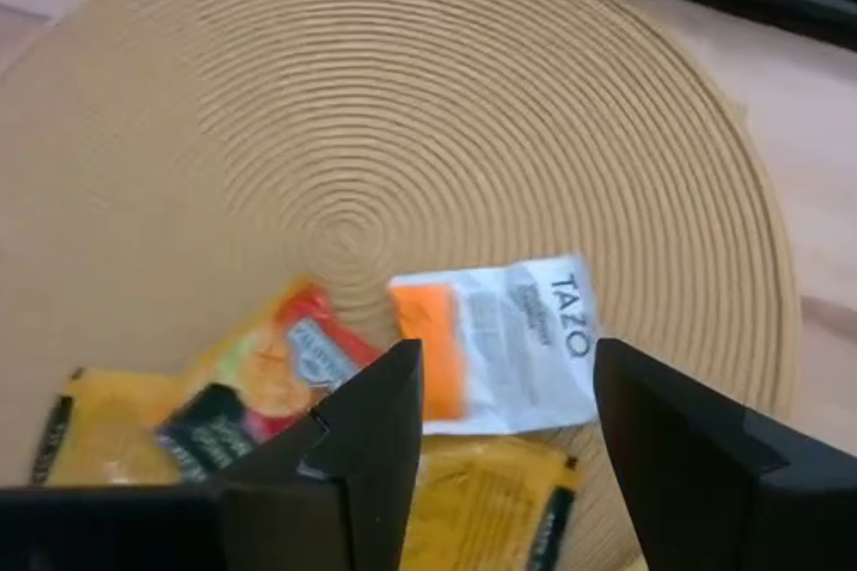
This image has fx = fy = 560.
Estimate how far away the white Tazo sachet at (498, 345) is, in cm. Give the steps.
Real size ≈ 6.5 cm
Edges: (489, 268), (509, 432)
Size in pixels = √((509 - 489)² + (432 - 268)²) = 165 px
Distance from the camera = focal length · real size / size in pixels = 560 · 6.5 / 165 = 22.1 cm
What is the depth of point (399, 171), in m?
0.25
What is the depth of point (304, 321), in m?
0.21
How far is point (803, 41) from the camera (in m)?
0.28
